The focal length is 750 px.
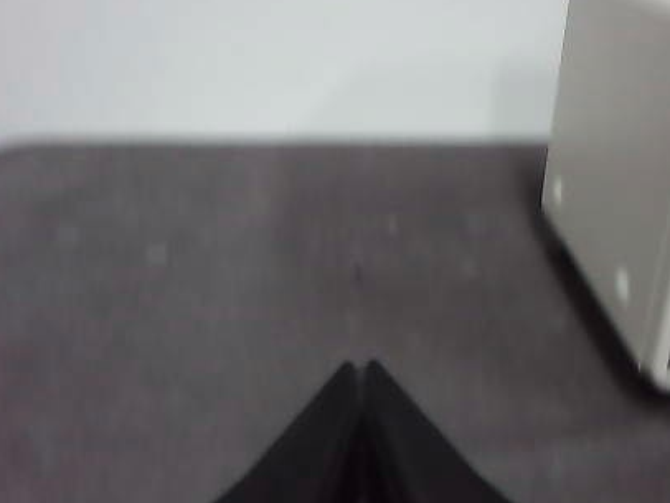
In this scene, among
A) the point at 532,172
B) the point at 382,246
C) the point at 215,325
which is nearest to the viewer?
the point at 215,325

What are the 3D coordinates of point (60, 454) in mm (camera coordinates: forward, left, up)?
(361, 127, -94)

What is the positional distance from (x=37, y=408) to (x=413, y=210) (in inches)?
12.52

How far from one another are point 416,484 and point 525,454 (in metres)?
0.294

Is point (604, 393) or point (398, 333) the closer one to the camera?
point (604, 393)

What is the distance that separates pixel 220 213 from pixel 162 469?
27.2cm

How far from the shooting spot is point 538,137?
750 mm

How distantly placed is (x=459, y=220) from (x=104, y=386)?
29.8cm

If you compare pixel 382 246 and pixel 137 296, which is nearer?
pixel 137 296

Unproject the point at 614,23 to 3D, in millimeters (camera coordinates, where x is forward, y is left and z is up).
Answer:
(385, -148, 120)

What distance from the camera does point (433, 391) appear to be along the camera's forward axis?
399 millimetres

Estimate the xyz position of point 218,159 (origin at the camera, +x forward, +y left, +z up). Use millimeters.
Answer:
(698, 108, 86)

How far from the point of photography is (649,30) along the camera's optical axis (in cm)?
34.2

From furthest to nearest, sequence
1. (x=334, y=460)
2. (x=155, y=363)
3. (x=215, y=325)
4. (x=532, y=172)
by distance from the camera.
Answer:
(x=532, y=172)
(x=215, y=325)
(x=155, y=363)
(x=334, y=460)

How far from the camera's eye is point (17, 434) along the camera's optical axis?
1.222 feet

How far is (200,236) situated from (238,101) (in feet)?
0.725

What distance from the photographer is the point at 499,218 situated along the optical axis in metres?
0.586

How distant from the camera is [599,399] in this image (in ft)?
1.282

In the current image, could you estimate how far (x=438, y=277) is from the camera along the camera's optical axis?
0.504 m

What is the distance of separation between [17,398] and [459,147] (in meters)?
0.470

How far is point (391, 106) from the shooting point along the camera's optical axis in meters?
0.734

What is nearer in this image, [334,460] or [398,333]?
[334,460]

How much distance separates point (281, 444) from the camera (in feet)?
0.316
